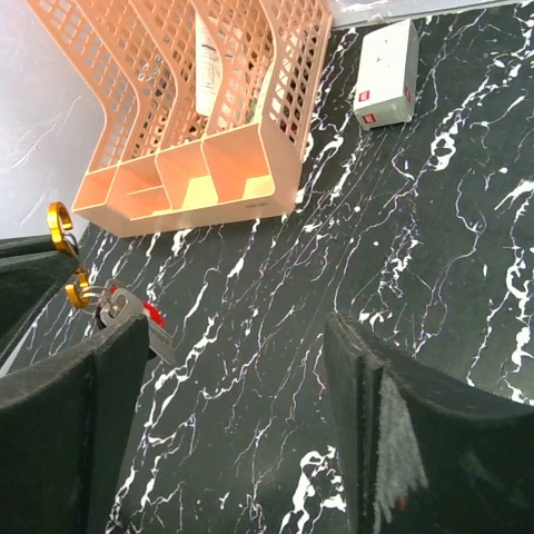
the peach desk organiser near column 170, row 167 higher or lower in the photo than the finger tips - Higher.
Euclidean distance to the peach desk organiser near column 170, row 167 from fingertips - 17.7 inches.
